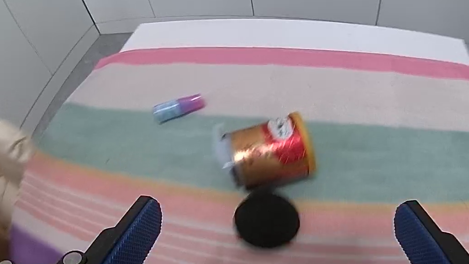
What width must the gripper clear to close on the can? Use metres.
It measures about 0.072 m.

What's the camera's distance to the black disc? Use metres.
Looks like 0.228 m.

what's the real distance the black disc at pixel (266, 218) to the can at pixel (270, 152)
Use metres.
Roughly 0.059 m.

